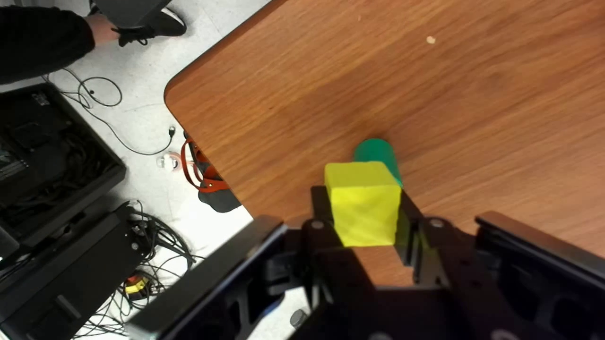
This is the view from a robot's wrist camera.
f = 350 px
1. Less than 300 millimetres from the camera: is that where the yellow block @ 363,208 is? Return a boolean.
True
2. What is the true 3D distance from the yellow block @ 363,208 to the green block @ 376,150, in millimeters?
98
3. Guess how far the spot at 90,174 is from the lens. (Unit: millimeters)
1115
